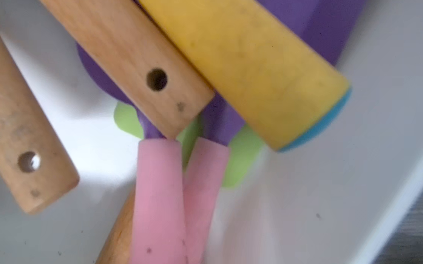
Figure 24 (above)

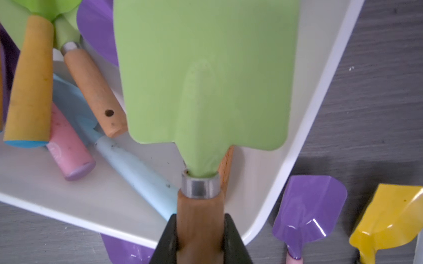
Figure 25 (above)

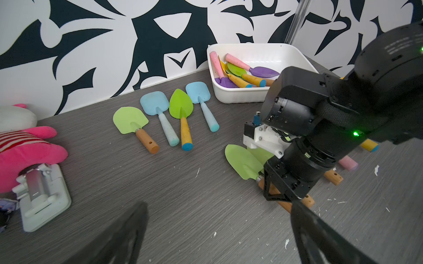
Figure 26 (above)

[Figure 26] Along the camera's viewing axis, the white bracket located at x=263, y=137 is 28.0 centimeters out.
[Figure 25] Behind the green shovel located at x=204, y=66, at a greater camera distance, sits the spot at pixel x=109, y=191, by 8.0 centimeters.
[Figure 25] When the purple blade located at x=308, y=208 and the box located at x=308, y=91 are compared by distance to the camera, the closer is the box.
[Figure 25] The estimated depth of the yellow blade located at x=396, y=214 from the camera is 20.3 centimeters.
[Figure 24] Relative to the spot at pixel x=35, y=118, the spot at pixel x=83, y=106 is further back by 3.7 centimeters.
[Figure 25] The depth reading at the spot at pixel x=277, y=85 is 6.9 centimeters.
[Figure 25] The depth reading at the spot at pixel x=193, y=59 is 6.9 centimeters.
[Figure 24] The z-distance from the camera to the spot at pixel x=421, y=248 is 20.1 centimeters.
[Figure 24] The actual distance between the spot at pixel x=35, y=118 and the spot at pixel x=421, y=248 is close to 24.5 centimeters.
